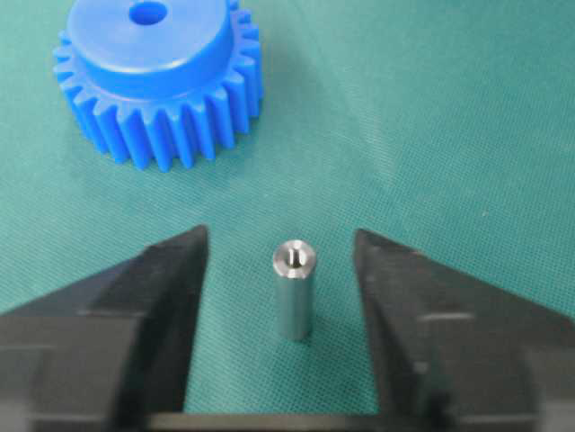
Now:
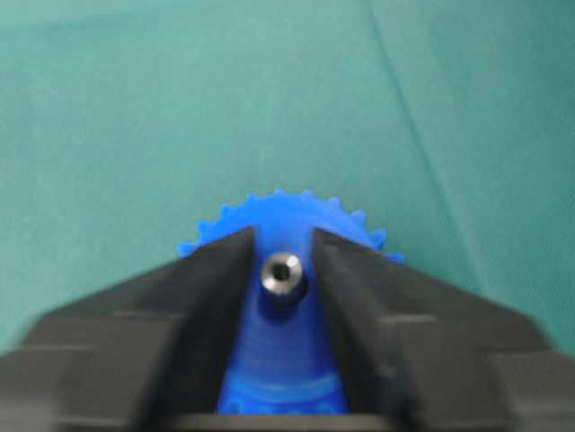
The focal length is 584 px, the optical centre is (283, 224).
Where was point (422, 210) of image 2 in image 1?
[281, 13]
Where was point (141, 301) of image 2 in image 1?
on the gripper
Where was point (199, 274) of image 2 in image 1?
on the gripper
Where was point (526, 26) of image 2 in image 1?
out of view
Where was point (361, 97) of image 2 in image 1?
out of view
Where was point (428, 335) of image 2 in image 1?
on the gripper
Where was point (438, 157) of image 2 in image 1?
out of view
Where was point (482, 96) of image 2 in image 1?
out of view
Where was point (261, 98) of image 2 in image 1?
out of view
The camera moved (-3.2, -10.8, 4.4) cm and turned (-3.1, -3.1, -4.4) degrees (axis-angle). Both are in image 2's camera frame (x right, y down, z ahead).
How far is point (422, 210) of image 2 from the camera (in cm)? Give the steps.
Same point in image 1: (281, 13)
Lens distortion: small
Corrected for the turn = (281, 13) rotated by (3.1, 3.1, 4.4) degrees = (331, -22)
Parallax in y = -22 − 210 = -232 px
Pixels from centre = -22 − 224 = -246 px
Depth = (focal length × move down − pixels from centre × move ahead) ÷ parallax = (584 × (-10.8) − (-246) × 4.4) ÷ (-232) = (-6307.2 − (-1082.4)) ÷ (-232) = -5224.8 ÷ (-232) = 22.5 cm
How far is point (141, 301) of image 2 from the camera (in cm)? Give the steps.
Same point in image 1: it moves with the camera, so can't triangulate
Depth ≈ 10.1 cm
